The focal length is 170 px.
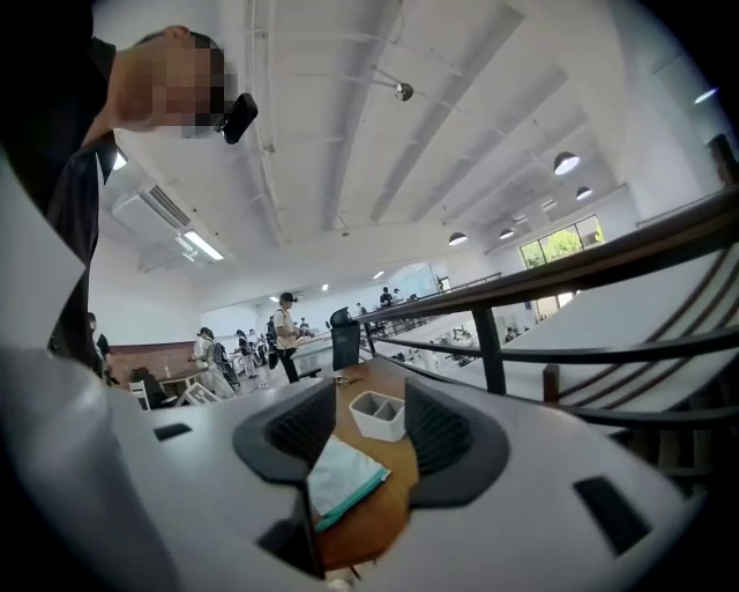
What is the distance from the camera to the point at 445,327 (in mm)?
5011

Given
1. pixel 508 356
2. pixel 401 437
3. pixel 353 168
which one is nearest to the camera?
pixel 401 437

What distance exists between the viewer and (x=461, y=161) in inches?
125.90

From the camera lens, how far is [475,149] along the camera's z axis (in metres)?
2.835

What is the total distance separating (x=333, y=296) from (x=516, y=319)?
7362 mm

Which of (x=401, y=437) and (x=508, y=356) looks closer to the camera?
(x=401, y=437)

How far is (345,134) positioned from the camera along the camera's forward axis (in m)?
2.107

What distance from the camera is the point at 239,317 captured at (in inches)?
176.85

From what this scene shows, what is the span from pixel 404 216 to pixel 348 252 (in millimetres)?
2176

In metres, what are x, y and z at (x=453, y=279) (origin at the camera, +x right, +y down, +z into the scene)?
(2.761, -0.434, 5.406)

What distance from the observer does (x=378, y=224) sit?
5158 millimetres

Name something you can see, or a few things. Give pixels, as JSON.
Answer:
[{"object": "pouch", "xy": [342, 473]}]

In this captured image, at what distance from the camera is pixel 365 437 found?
37.9 cm

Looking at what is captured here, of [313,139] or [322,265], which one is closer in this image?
[313,139]

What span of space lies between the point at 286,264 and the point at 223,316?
2.499 m

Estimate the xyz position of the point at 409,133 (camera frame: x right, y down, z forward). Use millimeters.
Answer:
(707, -2830, 2419)

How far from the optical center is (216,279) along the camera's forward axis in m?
3.733

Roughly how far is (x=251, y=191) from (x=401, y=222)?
427.7 centimetres
